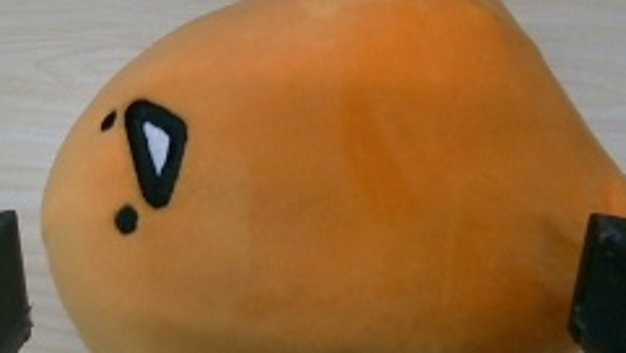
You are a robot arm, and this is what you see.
[request] Find the depth of the spot at (x=606, y=48).
[reply] 23.9 centimeters
[request] What distance separates the spot at (x=27, y=76) from the camera?
[reply] 26.3 centimeters
[request] The spot at (x=9, y=89) is how far from the camera?
[reply] 26.0 centimeters
[request] How far is the spot at (x=6, y=60) from me, looking through this camera?
[reply] 26.9 centimeters
[request] the camera and the spot at (x=596, y=89) less than 10 centimeters apart?
[reply] Nope
